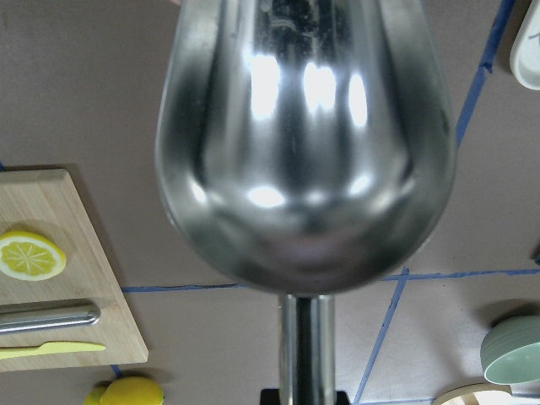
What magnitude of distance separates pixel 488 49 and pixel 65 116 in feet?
1.060

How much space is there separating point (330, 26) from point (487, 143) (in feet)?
1.022

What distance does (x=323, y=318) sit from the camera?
0.356 feet

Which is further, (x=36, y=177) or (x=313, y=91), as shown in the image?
(x=36, y=177)

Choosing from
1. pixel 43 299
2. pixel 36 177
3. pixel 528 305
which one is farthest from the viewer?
pixel 528 305

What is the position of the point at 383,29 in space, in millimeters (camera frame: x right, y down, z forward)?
(27, -42, 95)

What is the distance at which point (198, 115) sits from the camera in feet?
0.315

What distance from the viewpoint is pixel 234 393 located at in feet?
2.214

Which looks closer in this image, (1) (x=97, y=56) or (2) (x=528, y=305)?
(1) (x=97, y=56)

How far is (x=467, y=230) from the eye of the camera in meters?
0.423

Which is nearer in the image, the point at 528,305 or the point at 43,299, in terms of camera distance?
the point at 43,299

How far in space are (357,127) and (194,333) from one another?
499 millimetres

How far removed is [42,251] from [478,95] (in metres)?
0.401

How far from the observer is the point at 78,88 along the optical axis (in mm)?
288

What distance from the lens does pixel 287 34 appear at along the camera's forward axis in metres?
0.089

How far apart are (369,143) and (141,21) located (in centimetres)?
22.6

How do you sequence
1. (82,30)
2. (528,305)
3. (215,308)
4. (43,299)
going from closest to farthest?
1. (82,30)
2. (43,299)
3. (215,308)
4. (528,305)

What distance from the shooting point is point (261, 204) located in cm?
9.1

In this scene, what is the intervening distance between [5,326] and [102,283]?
119 millimetres

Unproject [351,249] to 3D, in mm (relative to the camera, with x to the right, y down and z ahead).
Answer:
(20, 12, 95)

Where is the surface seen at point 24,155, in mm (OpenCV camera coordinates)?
(-205, -38, 324)

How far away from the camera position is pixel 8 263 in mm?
362

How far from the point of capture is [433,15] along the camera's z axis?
0.879ft
